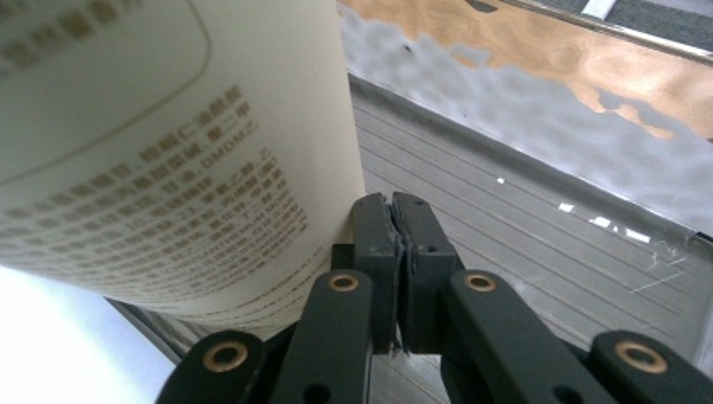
**Question:** Say the depth of the spot at x=402, y=91.
**Answer:** Approximately 8.0 in.

**Question:** Camera-wise, the spot at x=503, y=135 or the spot at x=456, y=19, which is closer?
**Answer:** The spot at x=456, y=19.

**Question:** In this picture, how far from the camera is the spot at x=438, y=167?
**Answer:** Approximately 7.3 in.

**Question:** If I'm looking through this camera, how far away is the spot at x=468, y=238?
**Answer:** Approximately 6.6 in.

